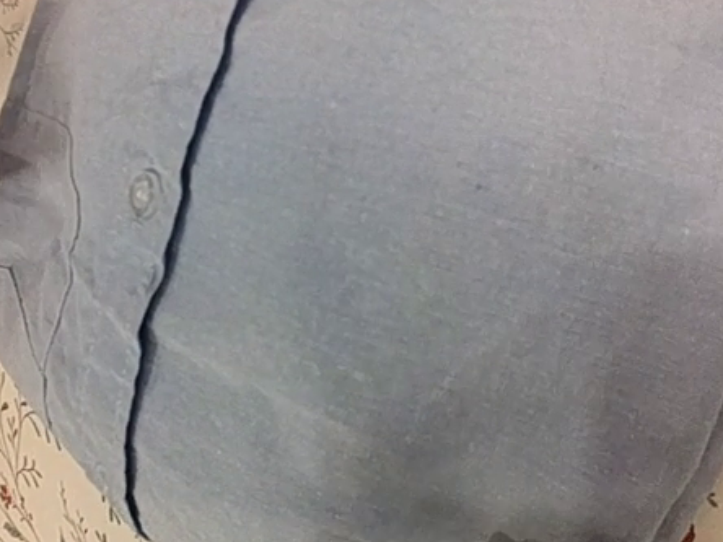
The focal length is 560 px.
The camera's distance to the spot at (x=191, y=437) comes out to 12.4 centimetres.
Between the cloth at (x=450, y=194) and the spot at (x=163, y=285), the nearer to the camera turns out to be the cloth at (x=450, y=194).
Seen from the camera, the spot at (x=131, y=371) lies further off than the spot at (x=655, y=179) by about 5.2 centimetres.
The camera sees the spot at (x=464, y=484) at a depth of 9.5 centimetres.
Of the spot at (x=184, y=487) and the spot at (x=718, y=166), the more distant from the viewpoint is the spot at (x=184, y=487).
